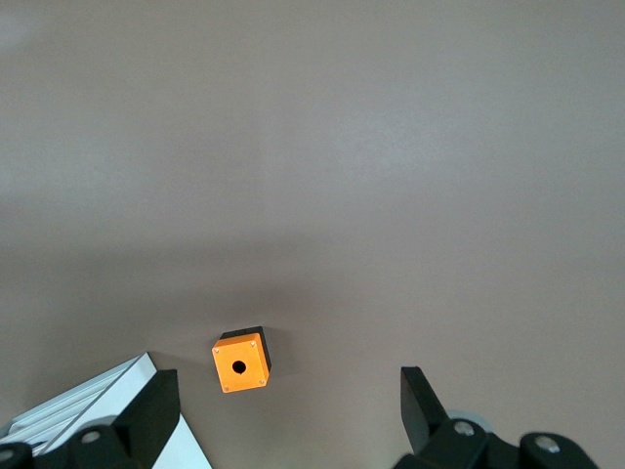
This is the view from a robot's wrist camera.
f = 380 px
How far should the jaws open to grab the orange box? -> 83 mm
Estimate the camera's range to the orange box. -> 599 mm
